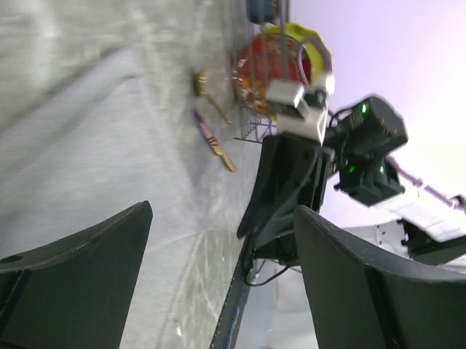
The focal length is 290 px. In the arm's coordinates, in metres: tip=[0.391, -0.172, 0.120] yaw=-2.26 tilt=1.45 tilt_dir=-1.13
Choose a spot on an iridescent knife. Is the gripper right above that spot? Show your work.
Iridescent knife: pixel (207, 134)
Going straight down, the gripper lands at: (59, 213)
Offset right in the image ≈ 0.239 m
Offset up in the image ≈ 0.144 m
Image right, in the arm's axes = (cos(yaw), sin(yaw)) = (cos(-2.26), sin(-2.26)) = (-0.636, -0.772)
Image up, in the arm's axes = (-sin(yaw), cos(yaw)) = (0.772, -0.636)
Move = offset right × image right + offset up × image up = 0.239 × (-0.636, -0.772) + 0.144 × (0.772, -0.636) = (-0.041, -0.276) m
Goal = tip + move = (0.391, -0.172) + (-0.041, -0.276) = (0.350, -0.448) m
Distance to move = √((-0.041)² + (-0.276)²) = 0.279 m
Lined up (within 0.02 m)? 0.279 ≥ 0.02, so no
